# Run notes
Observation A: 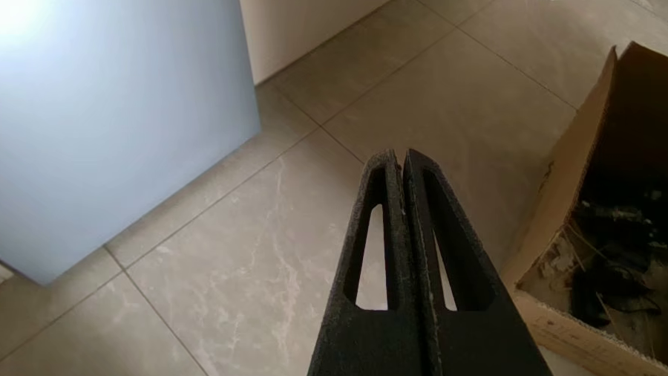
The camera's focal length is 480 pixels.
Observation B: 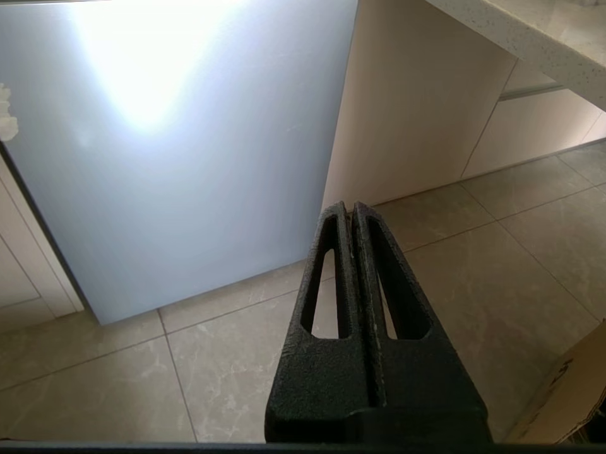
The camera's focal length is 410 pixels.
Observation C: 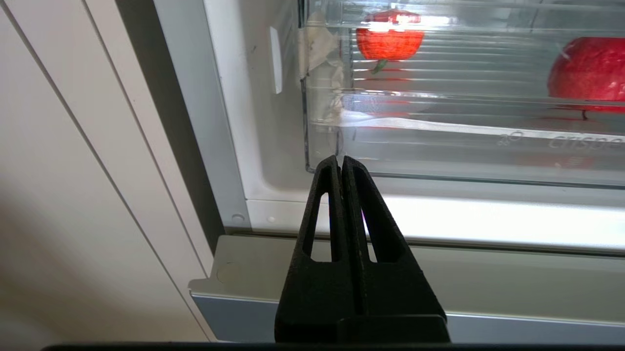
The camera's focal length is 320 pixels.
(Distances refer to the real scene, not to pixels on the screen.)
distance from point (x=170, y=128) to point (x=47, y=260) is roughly 0.3 m
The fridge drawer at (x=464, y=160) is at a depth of 0.3 m.
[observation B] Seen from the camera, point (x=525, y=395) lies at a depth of 1.1 m.
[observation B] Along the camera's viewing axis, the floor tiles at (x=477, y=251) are 1.4 m out.
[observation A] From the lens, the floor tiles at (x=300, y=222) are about 1.2 m away.
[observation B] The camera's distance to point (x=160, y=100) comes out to 0.7 m.
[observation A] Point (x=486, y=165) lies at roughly 1.3 m from the camera.
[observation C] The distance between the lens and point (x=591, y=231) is 0.3 m.
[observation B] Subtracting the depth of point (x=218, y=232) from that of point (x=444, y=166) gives 0.4 m.
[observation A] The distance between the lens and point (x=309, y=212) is 1.2 m.
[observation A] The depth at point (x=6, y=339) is 1.1 m.
